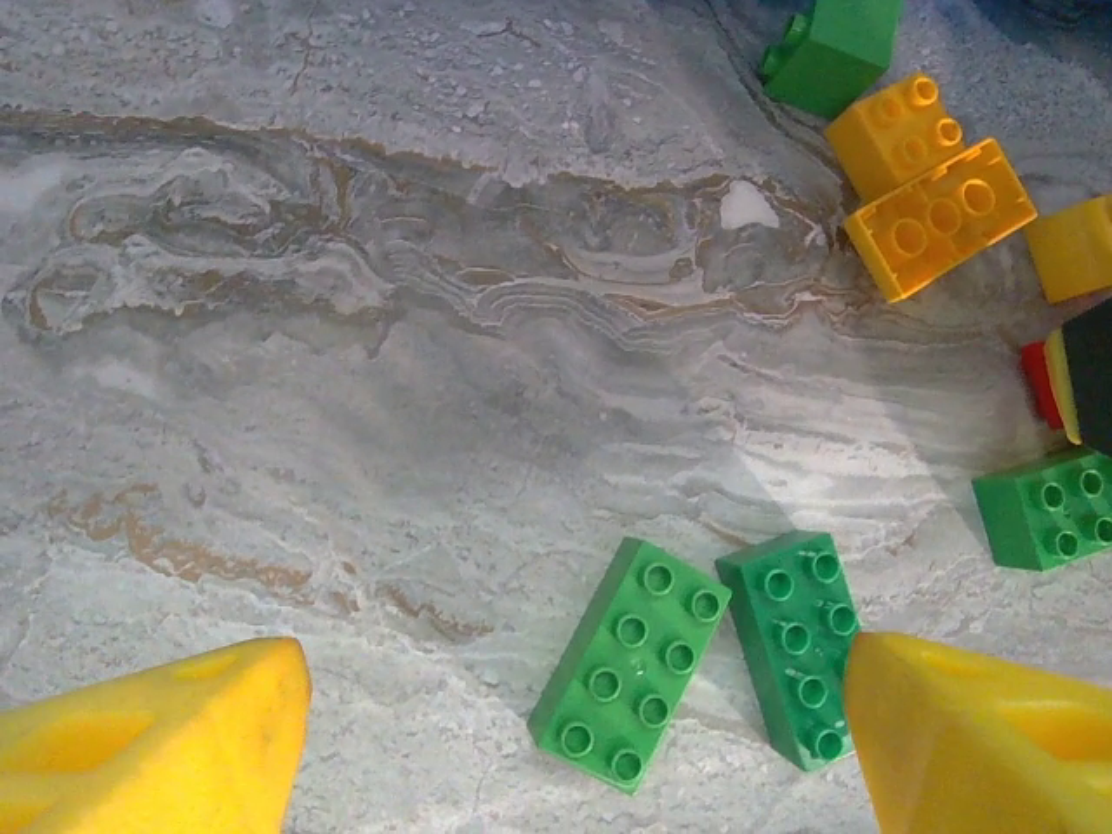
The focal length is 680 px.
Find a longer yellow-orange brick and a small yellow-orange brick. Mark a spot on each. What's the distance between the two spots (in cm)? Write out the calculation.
Longer yellow-orange brick: at (939, 212), depth ≈ 22.7 cm
Small yellow-orange brick: at (895, 127), depth ≈ 22.7 cm
Gap across the image ≈ 3.2 cm
Depth gap = 22.7 − 22.7 = 0.0 cm
Straight-line distance = √(gap across the image² + depth gap²) = √(3.2² + 0.0²) = 3.2 cm
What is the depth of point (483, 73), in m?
0.222
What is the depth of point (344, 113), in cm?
21.1
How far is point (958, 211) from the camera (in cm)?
22.6
